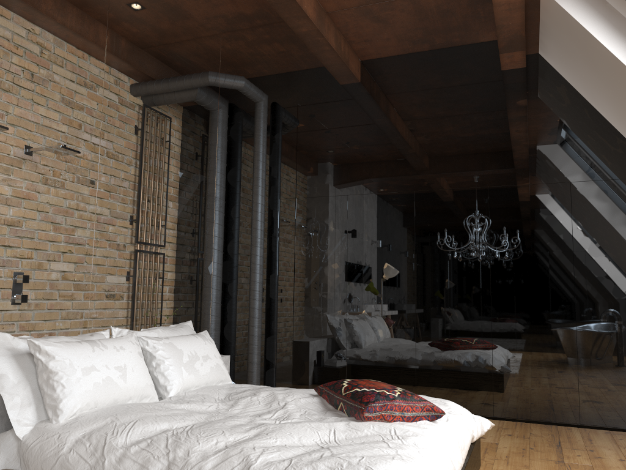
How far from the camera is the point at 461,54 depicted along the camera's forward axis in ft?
16.6

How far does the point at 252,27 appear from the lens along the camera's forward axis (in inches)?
190

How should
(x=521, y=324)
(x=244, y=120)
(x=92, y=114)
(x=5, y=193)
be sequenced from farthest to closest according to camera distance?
(x=244, y=120) > (x=521, y=324) > (x=92, y=114) > (x=5, y=193)

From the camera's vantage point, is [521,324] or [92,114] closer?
[92,114]

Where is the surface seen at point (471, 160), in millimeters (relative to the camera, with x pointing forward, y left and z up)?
(4925, -1441, 680)

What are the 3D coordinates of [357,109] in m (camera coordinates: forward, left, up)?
(5.40, -0.44, 1.25)

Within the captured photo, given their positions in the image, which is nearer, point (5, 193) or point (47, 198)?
point (5, 193)

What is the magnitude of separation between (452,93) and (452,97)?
35mm

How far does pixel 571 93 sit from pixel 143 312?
395 cm

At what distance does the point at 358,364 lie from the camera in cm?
510

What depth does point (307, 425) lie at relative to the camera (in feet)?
8.12

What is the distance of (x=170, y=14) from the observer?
4310mm

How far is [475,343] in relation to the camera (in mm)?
4731

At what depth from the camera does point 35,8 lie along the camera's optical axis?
3.12 metres

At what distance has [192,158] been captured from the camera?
455 centimetres

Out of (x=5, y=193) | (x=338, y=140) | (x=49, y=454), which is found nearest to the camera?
(x=49, y=454)

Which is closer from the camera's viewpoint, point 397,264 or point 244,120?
point 397,264

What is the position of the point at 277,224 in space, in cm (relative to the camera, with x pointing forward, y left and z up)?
(558, 37, 10)

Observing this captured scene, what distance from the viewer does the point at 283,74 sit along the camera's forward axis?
576 centimetres

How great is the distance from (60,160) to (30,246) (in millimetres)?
560

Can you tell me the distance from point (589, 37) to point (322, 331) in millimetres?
3301

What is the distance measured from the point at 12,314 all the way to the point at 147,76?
1.99 meters

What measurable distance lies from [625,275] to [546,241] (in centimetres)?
64
